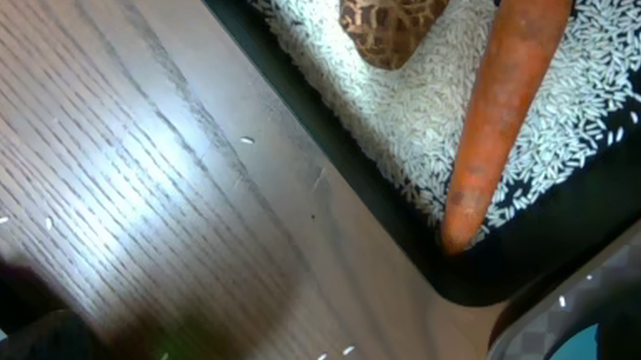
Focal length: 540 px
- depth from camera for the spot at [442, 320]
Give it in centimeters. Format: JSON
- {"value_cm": 28.7}
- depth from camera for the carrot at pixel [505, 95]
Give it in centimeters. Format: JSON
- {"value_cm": 22.8}
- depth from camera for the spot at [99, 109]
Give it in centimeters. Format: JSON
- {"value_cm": 26.0}
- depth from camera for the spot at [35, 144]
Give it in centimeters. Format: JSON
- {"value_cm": 26.6}
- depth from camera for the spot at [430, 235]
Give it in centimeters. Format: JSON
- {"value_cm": 27.2}
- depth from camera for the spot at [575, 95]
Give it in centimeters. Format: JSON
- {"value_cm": 24.9}
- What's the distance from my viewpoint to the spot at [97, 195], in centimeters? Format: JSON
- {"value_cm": 27.3}
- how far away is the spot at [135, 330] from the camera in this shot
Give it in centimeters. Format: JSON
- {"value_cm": 29.5}
